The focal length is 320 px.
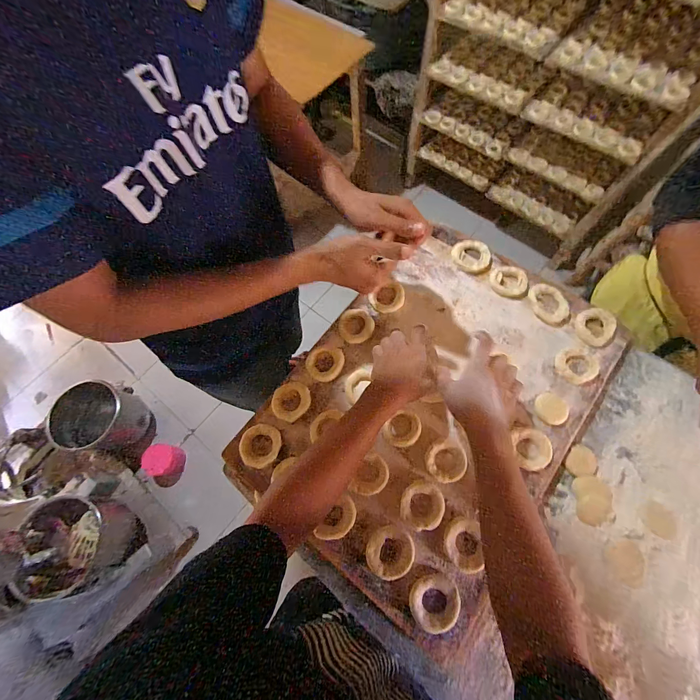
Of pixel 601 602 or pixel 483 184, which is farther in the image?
pixel 483 184

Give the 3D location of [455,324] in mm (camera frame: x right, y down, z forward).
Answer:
(188, -46, 576)

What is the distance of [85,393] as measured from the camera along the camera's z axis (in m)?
1.20

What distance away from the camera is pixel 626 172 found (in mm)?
1163

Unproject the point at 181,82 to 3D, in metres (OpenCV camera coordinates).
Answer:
(-0.188, -0.299, 0.361)

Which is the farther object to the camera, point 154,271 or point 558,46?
point 558,46

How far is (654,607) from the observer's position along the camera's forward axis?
440 millimetres

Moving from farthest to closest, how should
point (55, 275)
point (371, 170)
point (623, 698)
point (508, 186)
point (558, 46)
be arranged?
point (371, 170) → point (508, 186) → point (558, 46) → point (623, 698) → point (55, 275)

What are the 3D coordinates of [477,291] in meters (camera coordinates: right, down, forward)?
(0.235, -0.108, 0.599)

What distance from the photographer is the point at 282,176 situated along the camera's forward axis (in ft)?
1.75

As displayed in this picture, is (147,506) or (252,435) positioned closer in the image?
(252,435)

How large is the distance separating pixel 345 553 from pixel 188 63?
0.64m

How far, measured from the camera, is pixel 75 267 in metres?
0.34

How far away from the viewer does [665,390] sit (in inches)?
21.26

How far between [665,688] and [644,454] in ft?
0.97

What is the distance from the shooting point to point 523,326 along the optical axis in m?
0.57

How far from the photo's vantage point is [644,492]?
497mm

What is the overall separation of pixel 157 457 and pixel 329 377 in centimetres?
115.4

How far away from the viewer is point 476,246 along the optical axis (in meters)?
0.61

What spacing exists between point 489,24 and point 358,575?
1.65 metres

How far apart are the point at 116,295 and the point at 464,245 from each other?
0.56m

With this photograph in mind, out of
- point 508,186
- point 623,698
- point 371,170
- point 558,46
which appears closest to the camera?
point 623,698

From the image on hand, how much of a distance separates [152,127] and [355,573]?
607mm
